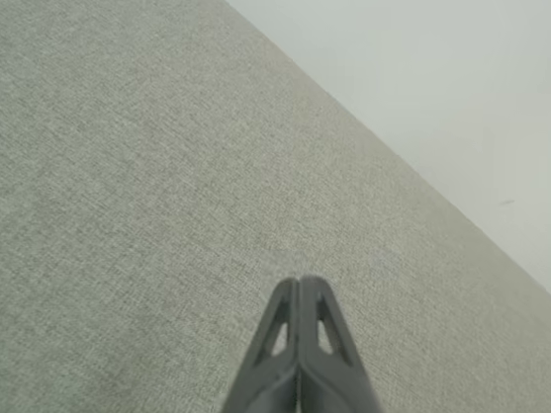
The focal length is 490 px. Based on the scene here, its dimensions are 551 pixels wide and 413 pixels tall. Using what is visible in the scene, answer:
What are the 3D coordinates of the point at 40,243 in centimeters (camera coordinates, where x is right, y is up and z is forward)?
(-8.2, -1.3, 16.9)

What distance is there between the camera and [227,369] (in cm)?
17.6

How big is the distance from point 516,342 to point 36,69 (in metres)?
0.341

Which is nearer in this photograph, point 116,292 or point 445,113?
point 116,292

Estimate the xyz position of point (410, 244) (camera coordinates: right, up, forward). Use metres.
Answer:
(0.092, -0.026, 0.322)

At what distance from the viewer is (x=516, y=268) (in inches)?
17.89

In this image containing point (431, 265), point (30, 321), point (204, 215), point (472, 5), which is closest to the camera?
point (30, 321)

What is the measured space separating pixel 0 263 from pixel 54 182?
0.138ft

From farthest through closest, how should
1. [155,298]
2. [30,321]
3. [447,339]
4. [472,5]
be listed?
[472,5] > [447,339] > [155,298] > [30,321]

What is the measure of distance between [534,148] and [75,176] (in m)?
0.578

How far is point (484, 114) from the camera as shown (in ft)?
1.974

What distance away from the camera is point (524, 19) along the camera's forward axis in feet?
1.811

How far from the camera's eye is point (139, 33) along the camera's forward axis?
0.296 metres

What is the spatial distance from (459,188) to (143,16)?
0.475 m

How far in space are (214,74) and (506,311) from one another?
275 mm

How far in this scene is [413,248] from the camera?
32.0 centimetres

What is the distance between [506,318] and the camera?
0.350 metres

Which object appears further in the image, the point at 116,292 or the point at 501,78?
the point at 501,78

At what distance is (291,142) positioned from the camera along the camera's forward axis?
0.315 meters

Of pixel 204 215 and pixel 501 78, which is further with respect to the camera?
pixel 501 78

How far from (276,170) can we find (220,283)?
0.098 meters

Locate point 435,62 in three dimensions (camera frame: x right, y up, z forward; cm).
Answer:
(19.1, 16.9, 59.1)

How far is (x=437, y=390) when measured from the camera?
237mm
